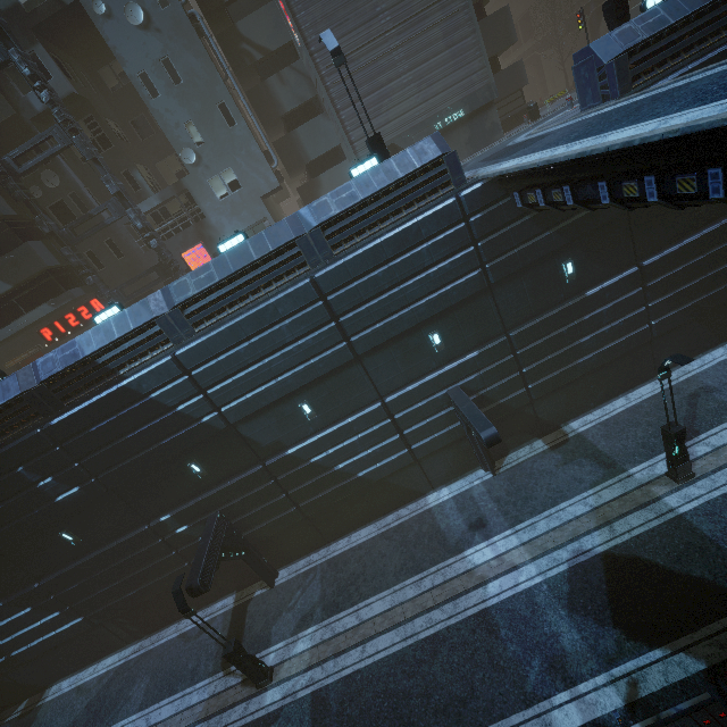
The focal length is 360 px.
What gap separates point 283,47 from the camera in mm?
22062

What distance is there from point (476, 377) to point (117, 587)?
19.5 metres

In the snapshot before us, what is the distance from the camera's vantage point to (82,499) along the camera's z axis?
50.3 ft

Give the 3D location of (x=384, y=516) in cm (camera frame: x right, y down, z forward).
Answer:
(105, 766, 1823)

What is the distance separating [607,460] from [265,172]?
24.1m

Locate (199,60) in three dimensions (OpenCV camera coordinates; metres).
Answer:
(-9.19, -16.96, 20.36)

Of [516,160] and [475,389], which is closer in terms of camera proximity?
[516,160]

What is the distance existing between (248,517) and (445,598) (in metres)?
9.20

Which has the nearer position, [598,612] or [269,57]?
[598,612]

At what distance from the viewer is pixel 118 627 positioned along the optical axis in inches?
733

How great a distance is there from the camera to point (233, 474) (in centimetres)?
1616

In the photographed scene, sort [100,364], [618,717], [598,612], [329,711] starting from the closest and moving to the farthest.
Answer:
[618,717], [598,612], [329,711], [100,364]

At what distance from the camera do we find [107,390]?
13.9 meters

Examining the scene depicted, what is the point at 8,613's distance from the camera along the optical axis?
1703cm

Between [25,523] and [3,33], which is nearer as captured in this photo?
[25,523]

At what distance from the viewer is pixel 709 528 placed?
38.0 feet

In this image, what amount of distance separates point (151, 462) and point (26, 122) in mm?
20891

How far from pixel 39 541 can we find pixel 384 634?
609 inches

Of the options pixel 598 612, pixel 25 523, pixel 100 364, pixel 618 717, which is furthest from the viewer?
pixel 25 523

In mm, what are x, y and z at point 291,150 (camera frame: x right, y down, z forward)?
(-4735, -13980, 23859)

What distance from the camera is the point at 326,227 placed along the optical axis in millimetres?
13312

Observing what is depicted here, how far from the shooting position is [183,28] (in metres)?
19.8

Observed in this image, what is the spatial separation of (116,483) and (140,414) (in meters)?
3.59
